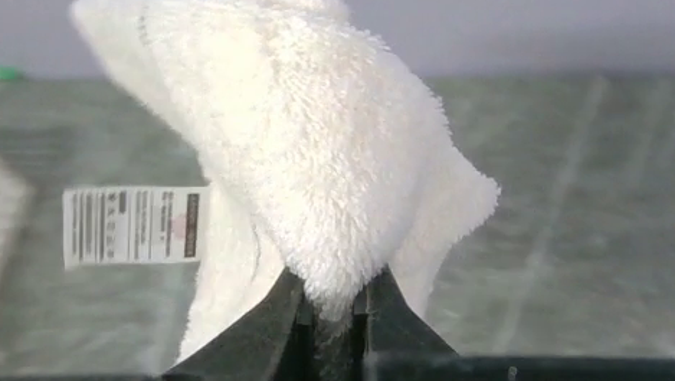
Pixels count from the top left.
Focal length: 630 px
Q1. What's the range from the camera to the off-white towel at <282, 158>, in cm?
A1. 12.2 cm

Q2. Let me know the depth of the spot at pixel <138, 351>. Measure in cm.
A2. 47.2 cm

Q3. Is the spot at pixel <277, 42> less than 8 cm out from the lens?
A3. no

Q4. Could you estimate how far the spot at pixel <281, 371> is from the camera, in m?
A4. 0.080 m

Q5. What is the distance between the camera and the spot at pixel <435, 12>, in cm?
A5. 44.9 cm

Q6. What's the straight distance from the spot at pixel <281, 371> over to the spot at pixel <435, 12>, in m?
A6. 0.407 m

